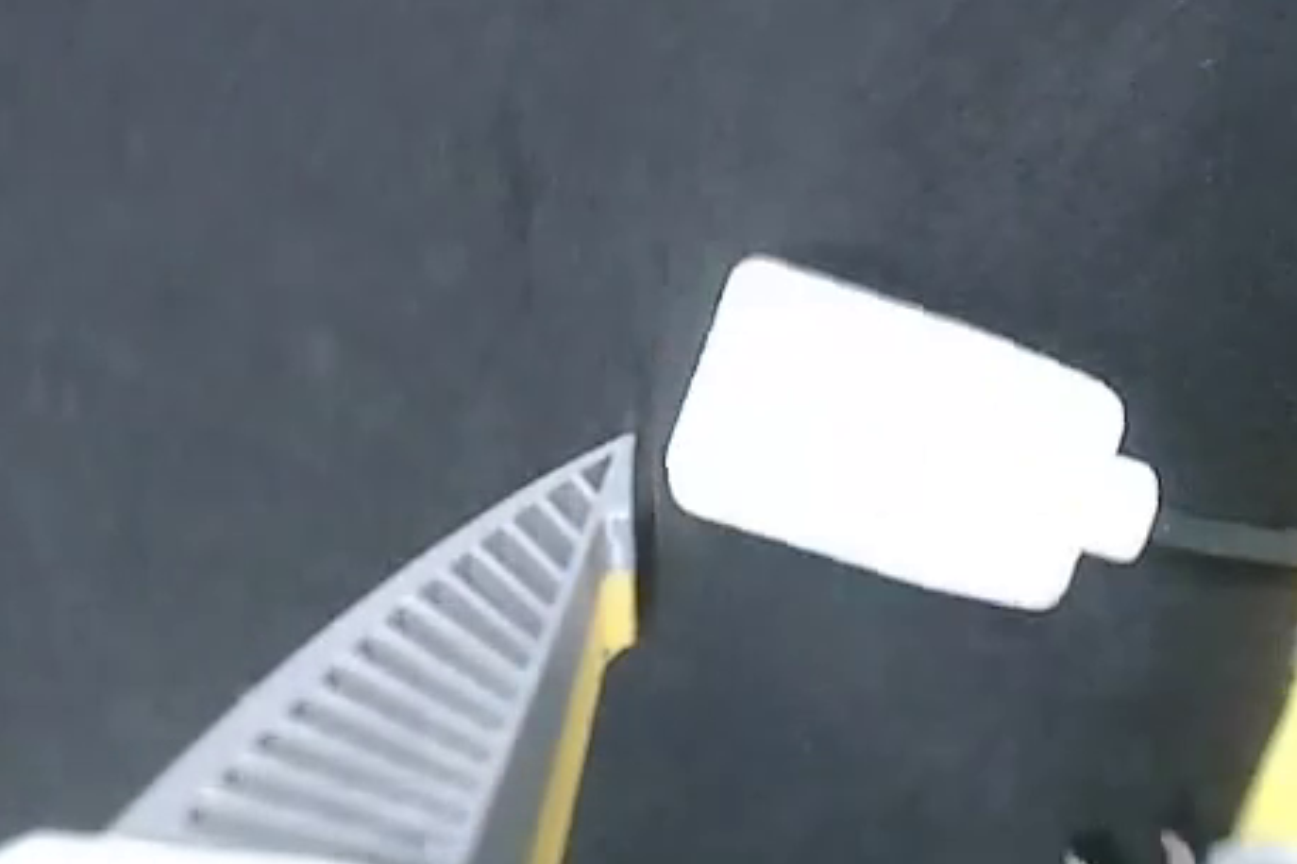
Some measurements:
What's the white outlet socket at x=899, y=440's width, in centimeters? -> about 3.4 cm
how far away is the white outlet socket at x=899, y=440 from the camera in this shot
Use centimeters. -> about 16.4 cm
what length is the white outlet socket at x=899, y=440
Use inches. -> about 2.4 in
